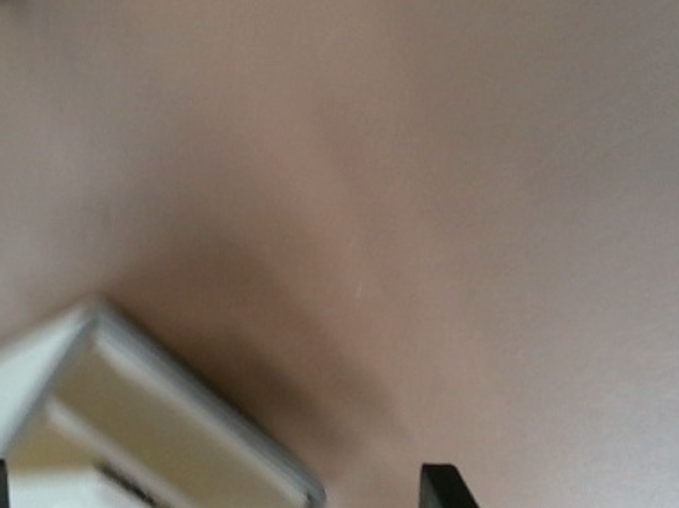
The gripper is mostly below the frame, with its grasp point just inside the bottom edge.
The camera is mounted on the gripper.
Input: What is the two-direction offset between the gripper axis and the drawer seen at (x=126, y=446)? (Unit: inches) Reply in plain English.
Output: Aligning the claw with the drawer seen at (x=126, y=446) in the gripper's frame takes 4 inches to the left and 5 inches down.
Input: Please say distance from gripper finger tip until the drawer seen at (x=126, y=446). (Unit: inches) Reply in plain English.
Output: The gap between the jaw tips and the drawer seen at (x=126, y=446) is about 15 inches.
